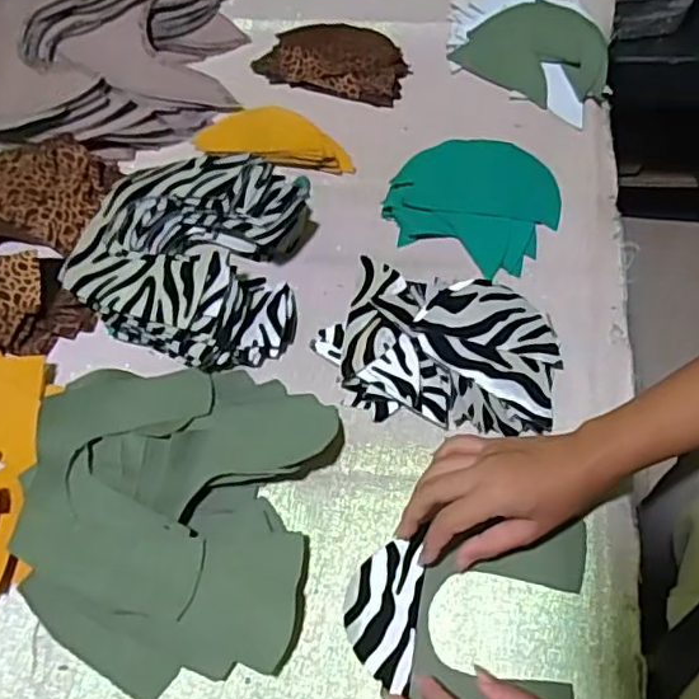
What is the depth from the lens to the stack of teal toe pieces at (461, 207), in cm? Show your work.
Edge pixels: (382, 209), (562, 209)
Real size across the view ~ 15.5 cm
Size in the image = 562 - 382 = 180 px
Focal length ~ 720 px
Depth = focal length * real size / size in the image = 720 * 15.5 / 180 = 62.0 cm
